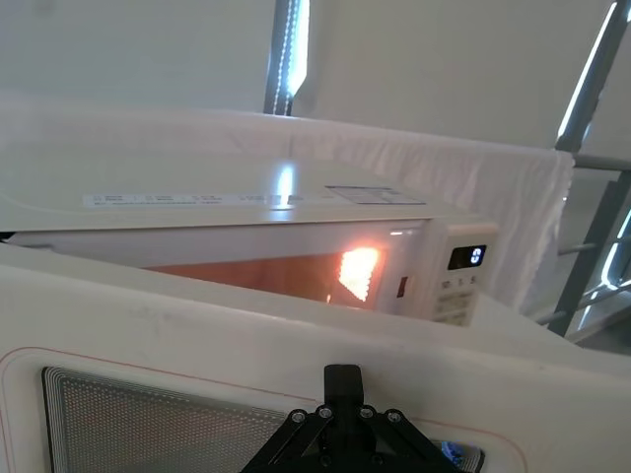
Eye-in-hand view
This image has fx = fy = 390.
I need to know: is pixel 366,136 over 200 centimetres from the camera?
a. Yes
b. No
b. No
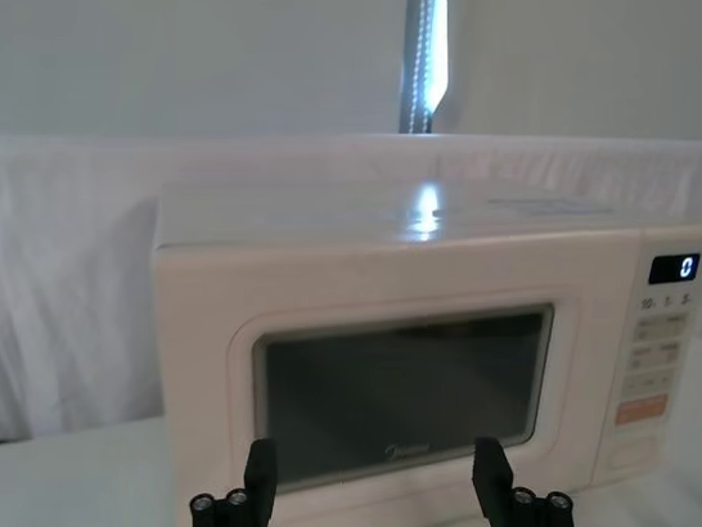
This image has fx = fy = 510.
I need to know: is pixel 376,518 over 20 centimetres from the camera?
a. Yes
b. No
a. Yes
